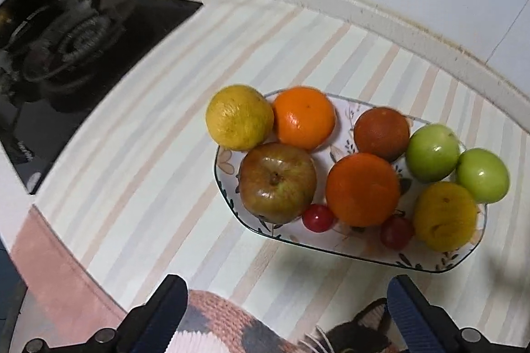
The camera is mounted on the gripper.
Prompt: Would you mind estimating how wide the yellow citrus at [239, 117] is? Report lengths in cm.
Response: ~5.4 cm.

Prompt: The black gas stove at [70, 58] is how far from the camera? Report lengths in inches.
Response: ~11.8 in.

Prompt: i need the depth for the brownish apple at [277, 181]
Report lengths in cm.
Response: ~20.2 cm.

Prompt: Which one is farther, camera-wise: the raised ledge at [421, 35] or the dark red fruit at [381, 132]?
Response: The raised ledge.

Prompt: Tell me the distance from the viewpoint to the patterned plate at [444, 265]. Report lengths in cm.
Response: ~21.9 cm.

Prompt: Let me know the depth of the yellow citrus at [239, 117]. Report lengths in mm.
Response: ~205 mm.

